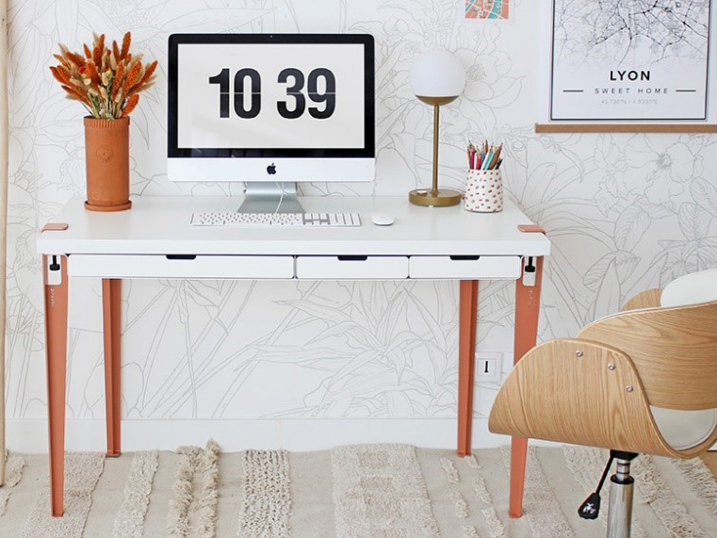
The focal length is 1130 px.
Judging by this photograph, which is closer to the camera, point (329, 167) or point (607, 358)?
point (607, 358)

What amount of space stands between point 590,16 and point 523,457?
123 cm

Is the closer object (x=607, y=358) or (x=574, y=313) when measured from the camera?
(x=607, y=358)

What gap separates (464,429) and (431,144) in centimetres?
83

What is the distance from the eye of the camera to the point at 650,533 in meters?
2.89

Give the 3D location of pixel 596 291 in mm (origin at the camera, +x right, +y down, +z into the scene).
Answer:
(693, 64, 3349)

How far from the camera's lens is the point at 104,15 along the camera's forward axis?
3071 mm

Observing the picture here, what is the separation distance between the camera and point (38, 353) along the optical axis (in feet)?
10.7

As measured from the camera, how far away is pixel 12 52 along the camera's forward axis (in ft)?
10.1

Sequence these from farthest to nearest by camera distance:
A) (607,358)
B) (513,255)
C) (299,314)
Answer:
(299,314) > (513,255) > (607,358)

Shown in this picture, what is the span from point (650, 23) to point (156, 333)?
65.0 inches

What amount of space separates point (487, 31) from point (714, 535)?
1444mm

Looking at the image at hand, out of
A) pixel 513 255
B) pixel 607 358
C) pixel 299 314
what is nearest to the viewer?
pixel 607 358

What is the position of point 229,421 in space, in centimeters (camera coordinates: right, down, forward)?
(-38, 45, 332)

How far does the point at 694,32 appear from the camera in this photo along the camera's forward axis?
3.18 metres

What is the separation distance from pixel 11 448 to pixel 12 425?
0.22ft

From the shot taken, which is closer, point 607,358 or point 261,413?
point 607,358

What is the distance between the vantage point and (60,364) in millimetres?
2754

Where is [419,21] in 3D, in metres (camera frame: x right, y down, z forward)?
(0.17, -0.69, 3.14)

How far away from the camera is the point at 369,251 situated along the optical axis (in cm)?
268

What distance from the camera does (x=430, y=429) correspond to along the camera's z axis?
3.37 m

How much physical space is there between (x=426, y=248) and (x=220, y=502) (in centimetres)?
90

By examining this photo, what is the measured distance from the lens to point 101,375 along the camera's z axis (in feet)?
10.8
